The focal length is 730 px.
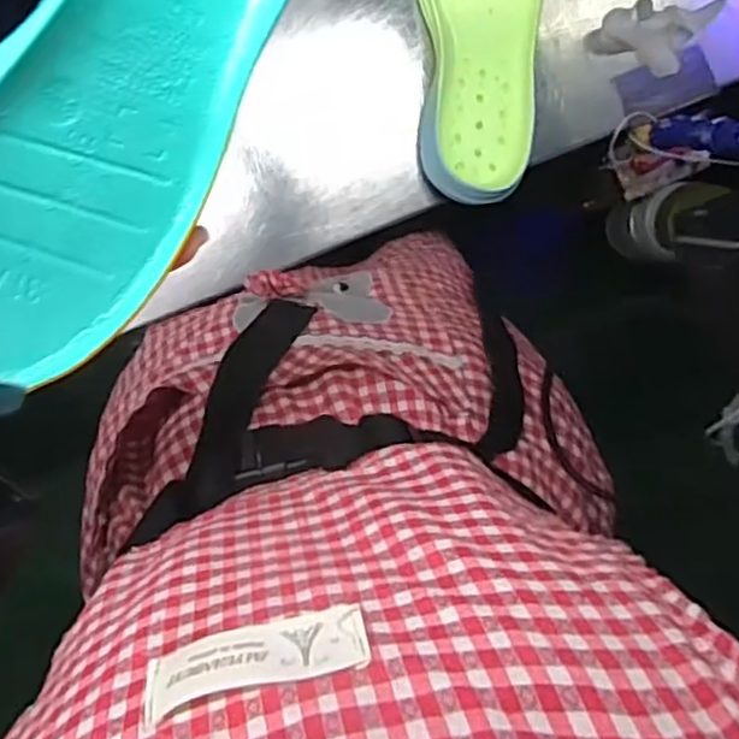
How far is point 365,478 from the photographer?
350mm

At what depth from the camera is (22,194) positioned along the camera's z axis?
0.21 meters

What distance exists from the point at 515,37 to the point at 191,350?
0.38m

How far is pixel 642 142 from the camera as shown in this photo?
645 millimetres

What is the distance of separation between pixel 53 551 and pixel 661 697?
19.83 inches

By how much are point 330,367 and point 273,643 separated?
0.650 feet

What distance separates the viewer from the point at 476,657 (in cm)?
23.3

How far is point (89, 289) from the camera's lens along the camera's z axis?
23.5cm

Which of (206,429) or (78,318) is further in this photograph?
(206,429)

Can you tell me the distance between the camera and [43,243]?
221 mm

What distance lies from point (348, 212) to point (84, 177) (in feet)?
1.37

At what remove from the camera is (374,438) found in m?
0.40

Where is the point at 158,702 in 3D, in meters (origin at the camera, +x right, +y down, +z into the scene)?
(-0.063, 0.090, 0.234)

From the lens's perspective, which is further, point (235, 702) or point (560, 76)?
point (560, 76)

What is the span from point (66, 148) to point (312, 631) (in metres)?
0.17

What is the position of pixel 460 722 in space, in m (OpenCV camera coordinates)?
(0.019, 0.082, 0.217)

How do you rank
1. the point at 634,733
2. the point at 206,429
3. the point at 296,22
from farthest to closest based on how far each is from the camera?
1. the point at 296,22
2. the point at 206,429
3. the point at 634,733

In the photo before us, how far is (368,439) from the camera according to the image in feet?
1.30

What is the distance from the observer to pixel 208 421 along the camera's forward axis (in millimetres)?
427

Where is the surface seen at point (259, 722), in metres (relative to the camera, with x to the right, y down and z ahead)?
(-0.033, 0.089, 0.225)

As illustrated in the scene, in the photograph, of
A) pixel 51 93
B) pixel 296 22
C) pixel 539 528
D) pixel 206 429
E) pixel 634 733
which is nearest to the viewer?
pixel 51 93

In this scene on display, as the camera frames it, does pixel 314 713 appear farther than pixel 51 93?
Yes

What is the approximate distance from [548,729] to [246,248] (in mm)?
457
